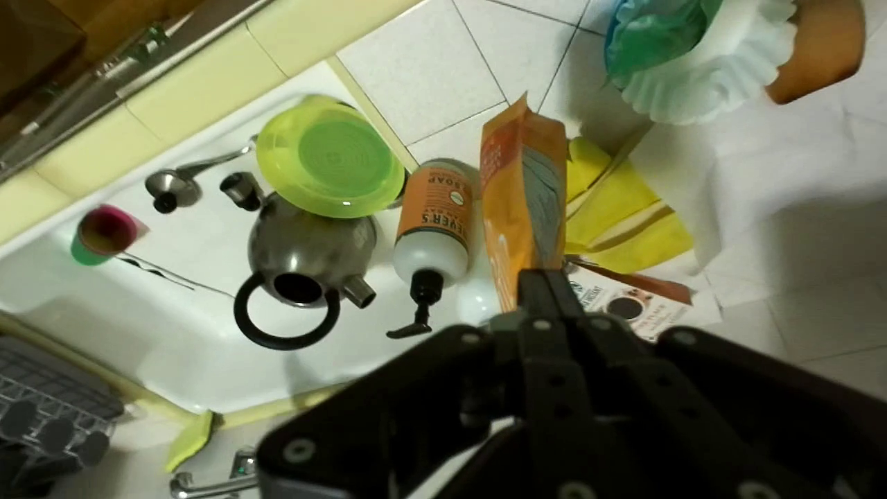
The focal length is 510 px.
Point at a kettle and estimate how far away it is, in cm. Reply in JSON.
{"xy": [309, 251], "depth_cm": 70.1}
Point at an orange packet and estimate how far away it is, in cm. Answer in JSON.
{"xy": [524, 137], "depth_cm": 19.4}
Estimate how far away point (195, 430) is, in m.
1.075
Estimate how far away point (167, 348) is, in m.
0.999
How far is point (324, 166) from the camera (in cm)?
66.5
